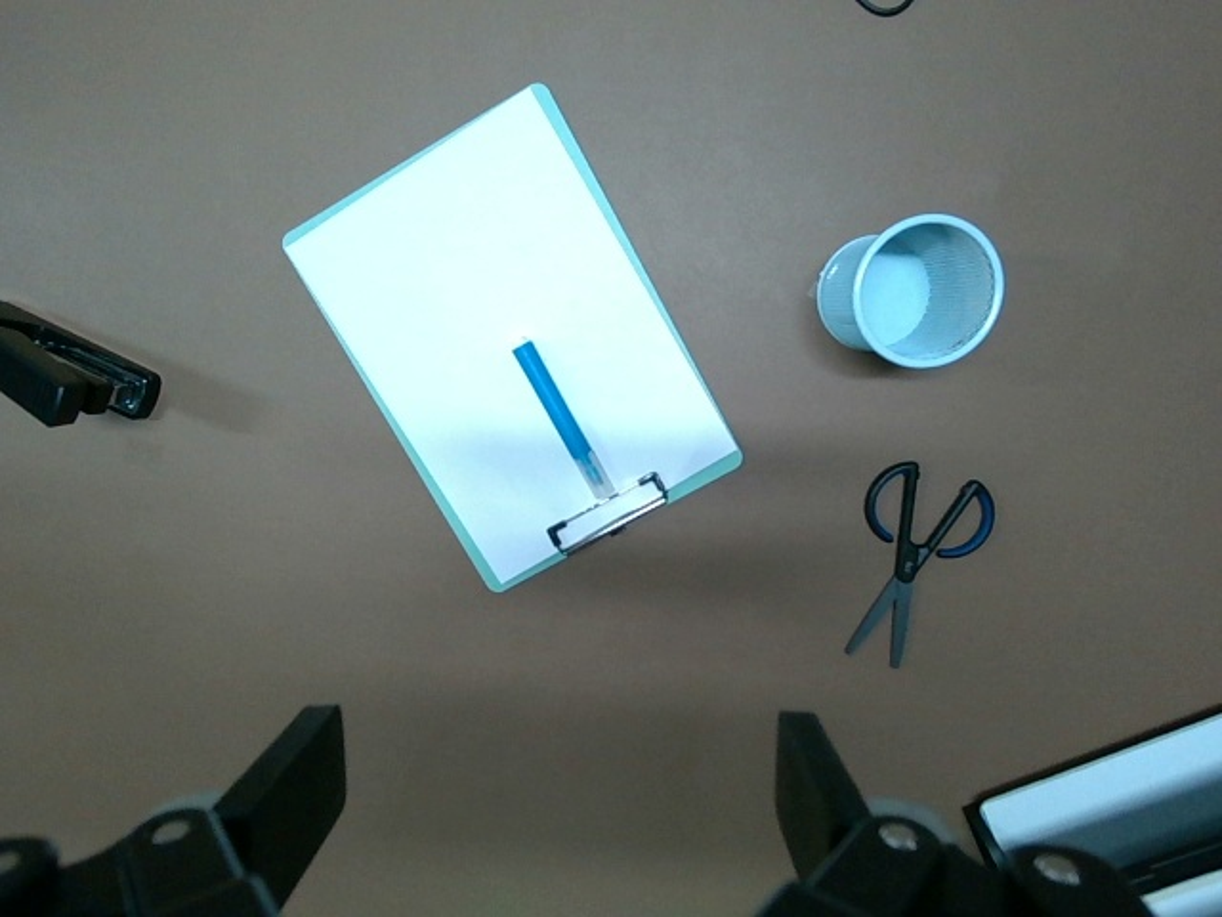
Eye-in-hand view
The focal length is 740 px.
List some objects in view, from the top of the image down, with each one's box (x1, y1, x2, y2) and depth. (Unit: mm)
- light blue clipboard: [283, 84, 741, 590]; 532 mm
- light blue mesh cup: [811, 214, 1004, 369]; 516 mm
- black stapler: [0, 302, 160, 426]; 480 mm
- blue marker: [514, 340, 617, 501]; 535 mm

